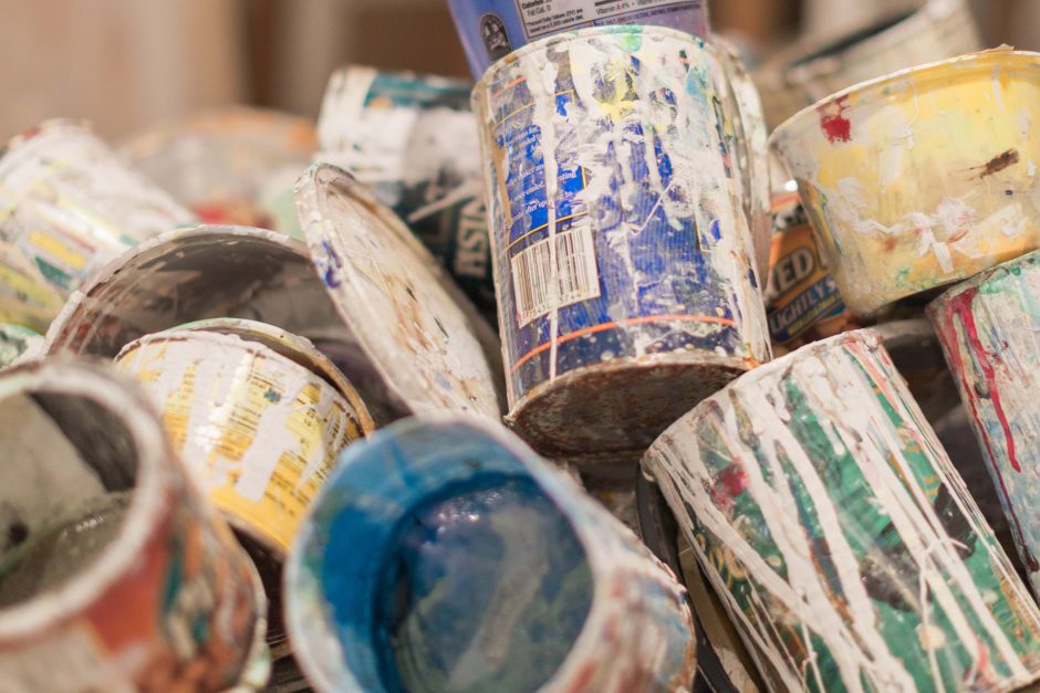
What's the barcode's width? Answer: Around 36 mm across.
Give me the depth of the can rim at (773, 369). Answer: About 518 mm.
